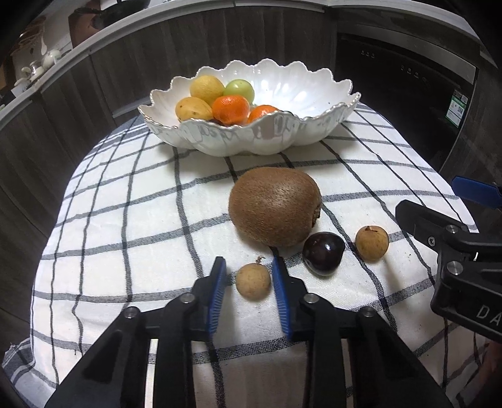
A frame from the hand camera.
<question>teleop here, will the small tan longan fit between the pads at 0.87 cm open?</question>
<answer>No.</answer>
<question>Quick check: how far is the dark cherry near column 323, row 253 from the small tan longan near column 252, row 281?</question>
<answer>4.6 cm.</answer>
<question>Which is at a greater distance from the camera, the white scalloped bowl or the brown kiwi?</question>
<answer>The white scalloped bowl.</answer>
